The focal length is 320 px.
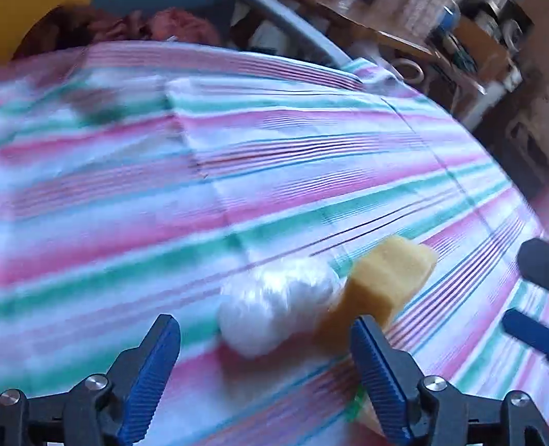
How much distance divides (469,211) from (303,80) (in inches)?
10.60

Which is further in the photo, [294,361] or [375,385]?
[294,361]

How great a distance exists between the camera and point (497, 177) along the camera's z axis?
47.5 cm

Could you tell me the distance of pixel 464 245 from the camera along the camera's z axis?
303mm

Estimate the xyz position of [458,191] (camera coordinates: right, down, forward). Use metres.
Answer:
(0.243, -0.044, 0.367)

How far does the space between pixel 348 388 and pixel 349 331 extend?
38mm

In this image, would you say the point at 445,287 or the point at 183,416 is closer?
the point at 183,416

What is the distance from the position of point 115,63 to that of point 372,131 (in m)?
0.29

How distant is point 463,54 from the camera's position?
1.26 metres

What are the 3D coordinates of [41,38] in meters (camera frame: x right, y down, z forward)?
(-0.323, -0.265, 0.297)

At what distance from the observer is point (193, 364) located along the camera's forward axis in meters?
0.15

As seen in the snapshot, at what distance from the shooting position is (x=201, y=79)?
0.926 feet

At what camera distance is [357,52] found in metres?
0.85

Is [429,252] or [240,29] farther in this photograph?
[240,29]

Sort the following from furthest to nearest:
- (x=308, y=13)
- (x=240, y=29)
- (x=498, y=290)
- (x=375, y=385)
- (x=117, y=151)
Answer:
(x=240, y=29)
(x=308, y=13)
(x=498, y=290)
(x=117, y=151)
(x=375, y=385)

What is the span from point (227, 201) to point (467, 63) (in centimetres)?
170.4

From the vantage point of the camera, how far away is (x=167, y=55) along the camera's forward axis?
279mm

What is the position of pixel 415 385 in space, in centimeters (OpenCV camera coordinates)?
(4.0, 4.5, 7.5)

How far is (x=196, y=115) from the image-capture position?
10.16 inches

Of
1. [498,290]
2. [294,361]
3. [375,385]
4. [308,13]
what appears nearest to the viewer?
[375,385]

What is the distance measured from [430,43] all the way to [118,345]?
1.75 m

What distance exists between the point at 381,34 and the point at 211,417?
89.6cm

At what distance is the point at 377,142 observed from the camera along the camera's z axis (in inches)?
13.72
